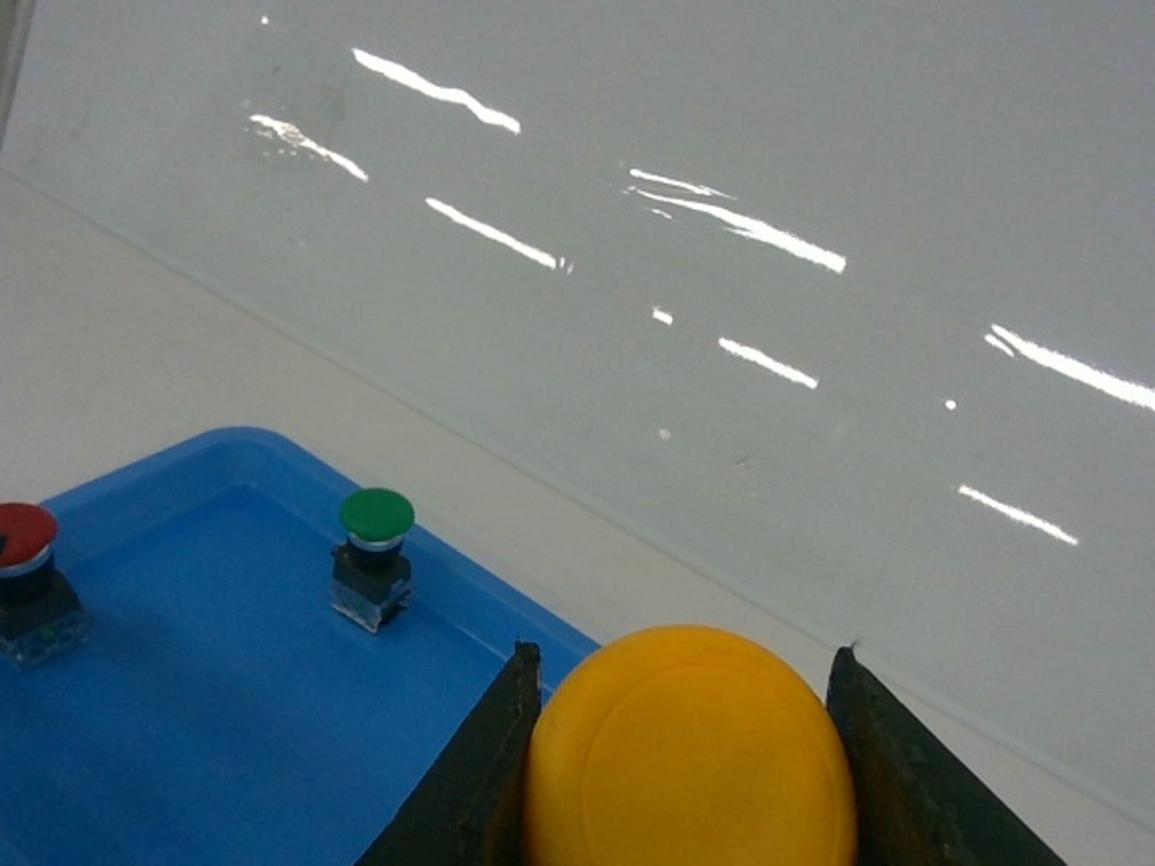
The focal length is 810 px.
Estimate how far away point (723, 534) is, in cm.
57.2
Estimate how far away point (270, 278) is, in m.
0.686
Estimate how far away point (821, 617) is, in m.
0.553
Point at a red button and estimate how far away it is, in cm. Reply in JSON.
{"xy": [29, 528], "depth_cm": 35.5}
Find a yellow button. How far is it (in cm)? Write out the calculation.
Position in the image: (691, 804)
Edge pixels: (526, 796), (852, 796)
Size in the image = 852 - 526 = 326 px
Real size ≈ 3.4 cm
Distance from the camera = focal length * real size / size in the image = 810 * 3.4 / 326 = 8.4 cm
